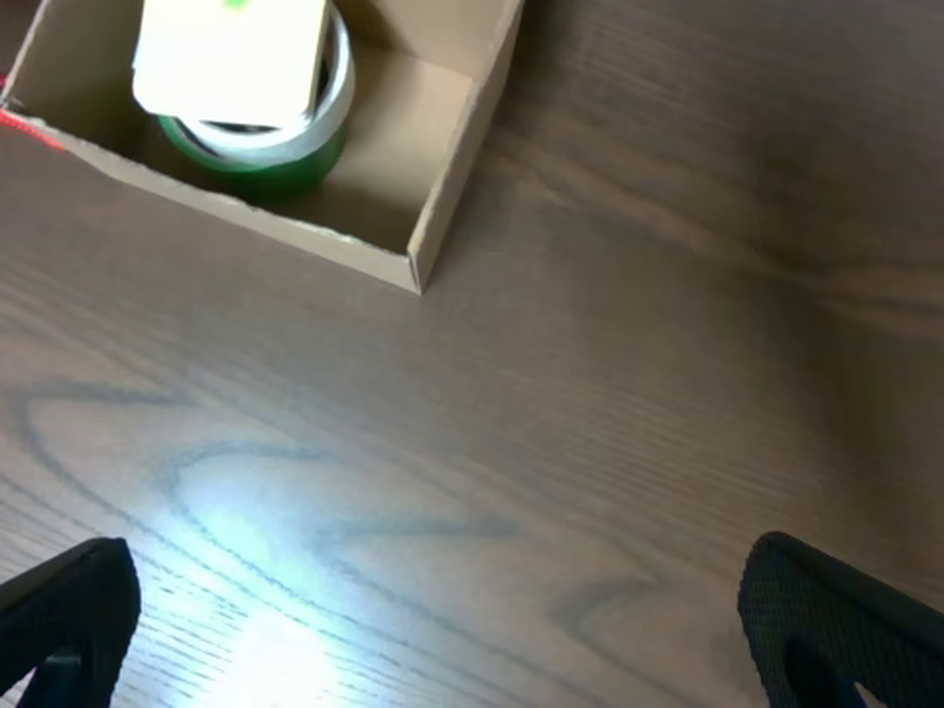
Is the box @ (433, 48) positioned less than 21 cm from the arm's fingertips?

Nope.

